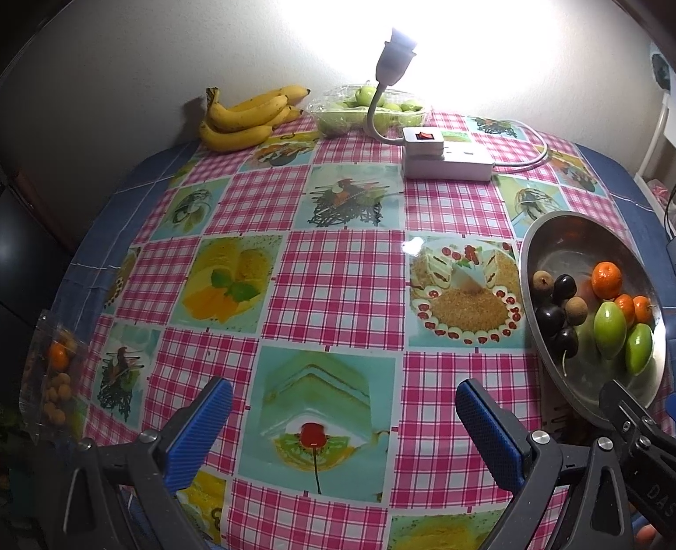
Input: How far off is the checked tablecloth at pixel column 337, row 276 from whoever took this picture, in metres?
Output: Depth: 0.245 m.
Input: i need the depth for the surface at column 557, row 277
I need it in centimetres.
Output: Close to 20.8 cm.
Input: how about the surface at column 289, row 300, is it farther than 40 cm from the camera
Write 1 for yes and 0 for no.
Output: 0
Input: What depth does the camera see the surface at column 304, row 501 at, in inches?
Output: Somewhere near 5.5 in.
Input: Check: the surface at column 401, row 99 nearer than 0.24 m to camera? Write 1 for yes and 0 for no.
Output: 0
